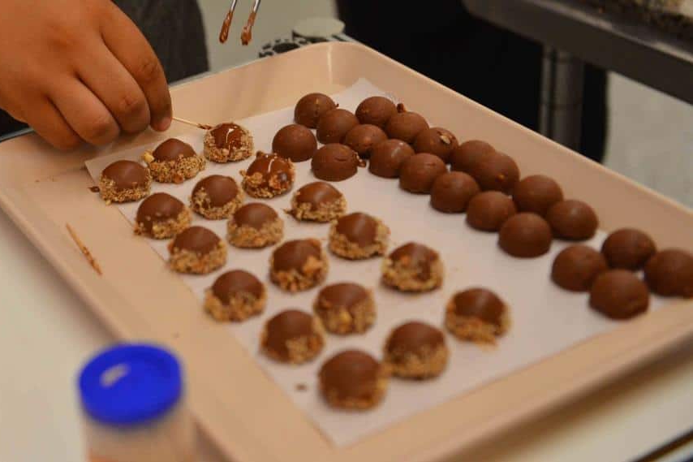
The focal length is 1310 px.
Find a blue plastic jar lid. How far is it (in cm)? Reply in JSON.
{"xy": [131, 384], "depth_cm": 52.1}
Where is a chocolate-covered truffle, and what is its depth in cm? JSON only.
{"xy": [353, 381], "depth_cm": 62.1}
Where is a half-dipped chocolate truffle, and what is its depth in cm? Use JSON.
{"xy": [292, 337], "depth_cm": 65.3}
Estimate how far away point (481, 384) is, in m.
0.633
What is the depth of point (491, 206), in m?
0.748
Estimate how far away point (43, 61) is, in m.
0.797
